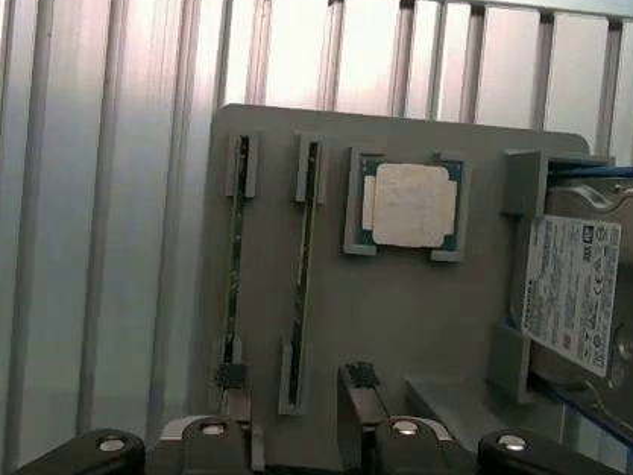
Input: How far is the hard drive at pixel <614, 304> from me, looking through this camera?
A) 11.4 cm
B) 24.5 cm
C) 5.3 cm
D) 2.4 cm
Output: B)
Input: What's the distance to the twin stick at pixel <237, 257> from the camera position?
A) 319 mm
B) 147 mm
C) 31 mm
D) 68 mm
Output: A)
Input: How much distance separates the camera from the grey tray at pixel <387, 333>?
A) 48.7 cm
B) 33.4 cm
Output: B)
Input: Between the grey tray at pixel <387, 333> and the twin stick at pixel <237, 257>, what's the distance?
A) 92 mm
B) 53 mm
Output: A)
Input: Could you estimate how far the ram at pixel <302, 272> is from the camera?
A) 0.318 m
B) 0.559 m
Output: A)
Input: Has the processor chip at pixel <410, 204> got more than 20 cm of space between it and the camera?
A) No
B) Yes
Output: B)
